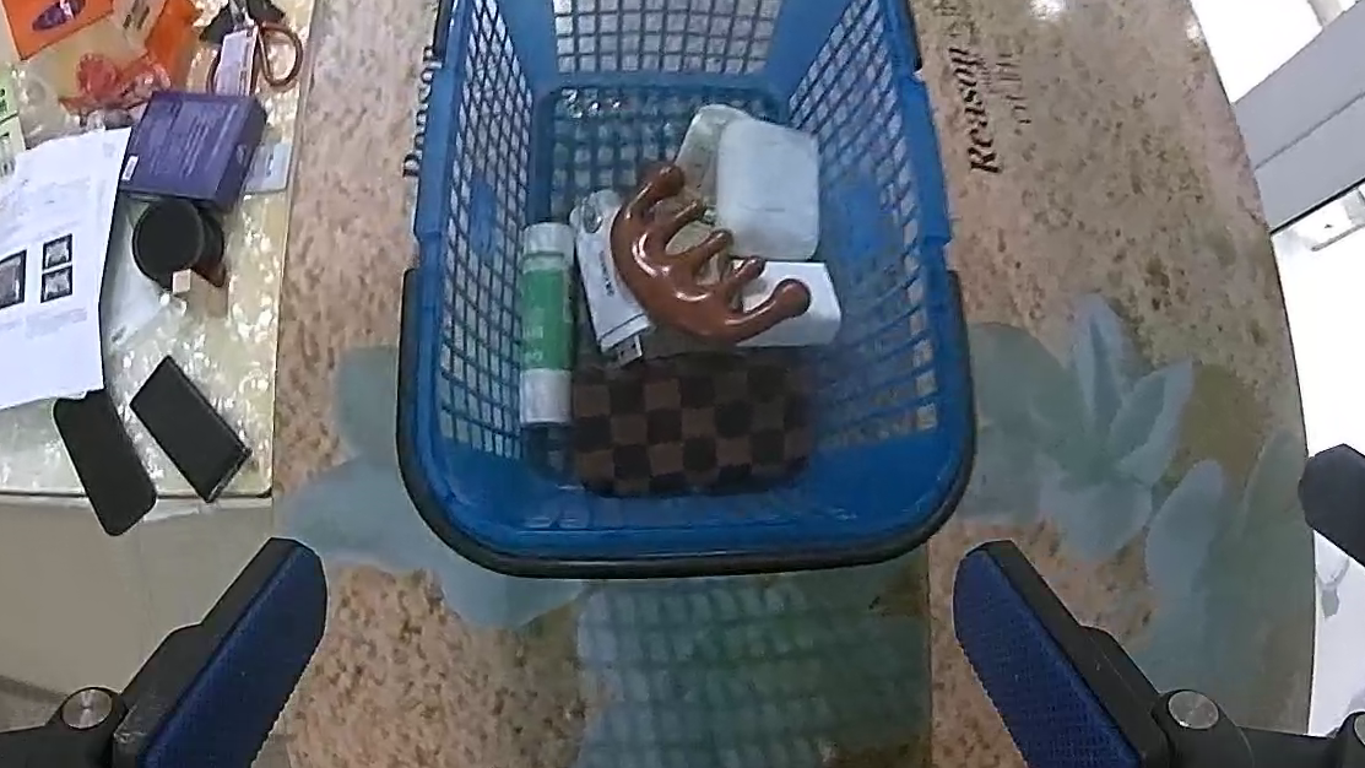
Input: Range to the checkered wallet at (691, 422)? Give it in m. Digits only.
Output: 0.323
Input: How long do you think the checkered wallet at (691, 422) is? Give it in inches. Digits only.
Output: 4.1
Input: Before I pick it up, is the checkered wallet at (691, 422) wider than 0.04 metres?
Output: Yes.
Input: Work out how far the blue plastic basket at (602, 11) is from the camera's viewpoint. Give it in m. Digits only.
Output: 0.341
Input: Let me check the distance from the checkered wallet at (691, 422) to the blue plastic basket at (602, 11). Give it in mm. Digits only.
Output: 199
